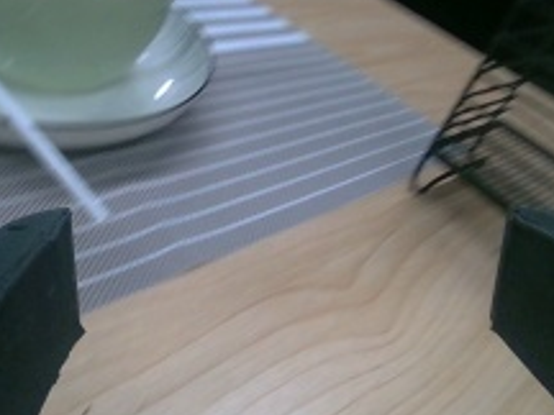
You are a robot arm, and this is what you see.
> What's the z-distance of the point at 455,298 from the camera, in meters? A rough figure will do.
0.26
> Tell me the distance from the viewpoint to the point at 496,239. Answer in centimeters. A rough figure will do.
31
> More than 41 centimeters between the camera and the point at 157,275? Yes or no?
no
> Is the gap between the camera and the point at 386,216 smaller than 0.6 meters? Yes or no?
yes
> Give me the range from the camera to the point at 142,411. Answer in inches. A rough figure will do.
7
